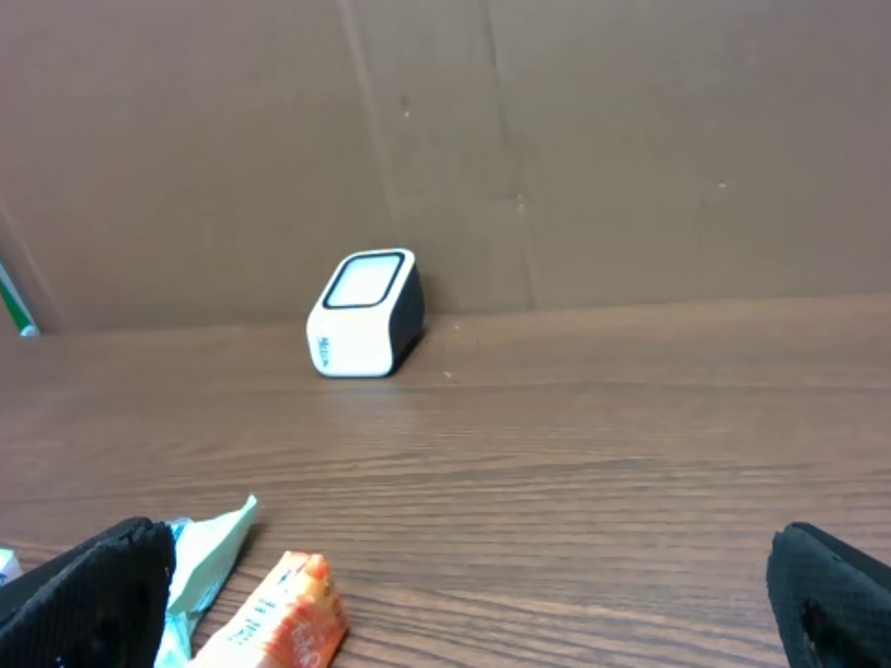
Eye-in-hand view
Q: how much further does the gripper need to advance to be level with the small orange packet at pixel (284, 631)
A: 114 mm more.
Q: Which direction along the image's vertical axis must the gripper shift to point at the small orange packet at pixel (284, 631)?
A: I'd say down.
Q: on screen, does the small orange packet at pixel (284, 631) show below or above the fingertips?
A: The small orange packet at pixel (284, 631) appears below the fingertips in the photo.
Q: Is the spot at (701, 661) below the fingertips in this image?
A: Yes.
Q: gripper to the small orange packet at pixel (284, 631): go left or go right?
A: Hmm, left.
